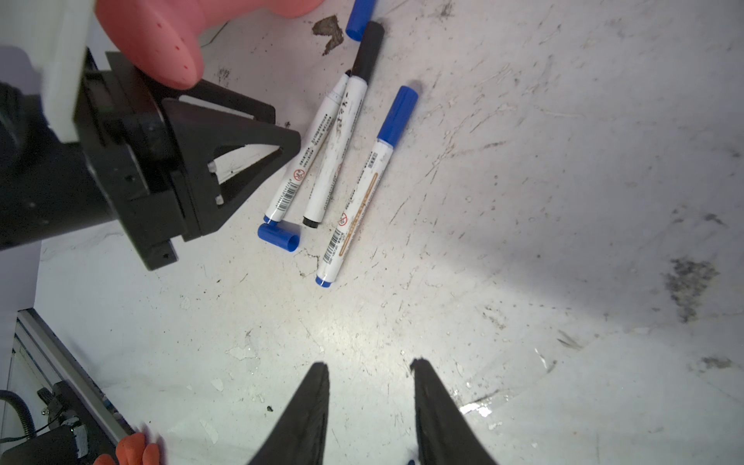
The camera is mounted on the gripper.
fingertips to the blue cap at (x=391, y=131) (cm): 13.0
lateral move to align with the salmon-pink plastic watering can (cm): left by 9.4
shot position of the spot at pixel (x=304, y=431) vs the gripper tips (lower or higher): lower
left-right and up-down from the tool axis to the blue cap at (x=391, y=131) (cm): right by 1.7, up by 6.3
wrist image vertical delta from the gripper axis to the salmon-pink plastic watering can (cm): up by 10.8
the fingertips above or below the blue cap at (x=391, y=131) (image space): below
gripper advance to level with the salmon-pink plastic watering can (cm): 8.1
